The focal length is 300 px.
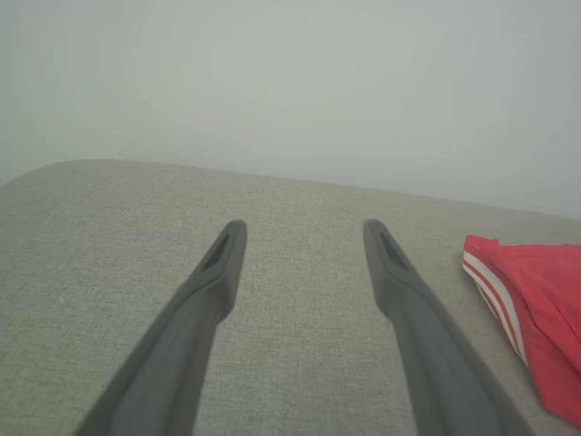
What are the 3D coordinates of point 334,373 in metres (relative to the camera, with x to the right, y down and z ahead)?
(0.029, 0.101, 0.192)

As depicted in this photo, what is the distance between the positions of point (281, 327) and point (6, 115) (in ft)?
2.332

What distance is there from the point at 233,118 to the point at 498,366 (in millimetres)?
524

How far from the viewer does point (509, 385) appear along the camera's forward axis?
0.191 metres

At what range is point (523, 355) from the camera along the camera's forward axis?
0.197m

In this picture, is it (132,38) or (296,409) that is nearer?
(296,409)

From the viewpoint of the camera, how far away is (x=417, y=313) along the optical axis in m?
0.067

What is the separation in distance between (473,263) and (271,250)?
186 millimetres

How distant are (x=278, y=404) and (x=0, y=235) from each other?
294mm

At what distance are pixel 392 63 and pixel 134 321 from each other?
51.4cm

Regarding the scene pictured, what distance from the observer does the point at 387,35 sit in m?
0.460

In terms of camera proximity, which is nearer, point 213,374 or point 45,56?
point 213,374

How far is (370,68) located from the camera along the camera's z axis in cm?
49.0

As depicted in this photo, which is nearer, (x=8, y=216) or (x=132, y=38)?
(x=8, y=216)

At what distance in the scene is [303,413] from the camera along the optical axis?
0.173 metres

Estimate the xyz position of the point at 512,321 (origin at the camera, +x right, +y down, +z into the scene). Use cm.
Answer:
(16.6, 7.8, 20.7)

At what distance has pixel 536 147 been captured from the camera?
1.773 feet

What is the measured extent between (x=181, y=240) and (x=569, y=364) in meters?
0.311

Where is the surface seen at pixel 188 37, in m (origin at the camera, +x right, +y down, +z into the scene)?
(-0.169, -0.298, 0.484)

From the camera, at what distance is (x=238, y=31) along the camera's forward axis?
0.474 metres

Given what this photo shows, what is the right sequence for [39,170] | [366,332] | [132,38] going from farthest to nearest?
[132,38]
[39,170]
[366,332]

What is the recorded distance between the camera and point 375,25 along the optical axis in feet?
1.490

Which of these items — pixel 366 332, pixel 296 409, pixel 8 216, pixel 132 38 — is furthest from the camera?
pixel 132 38
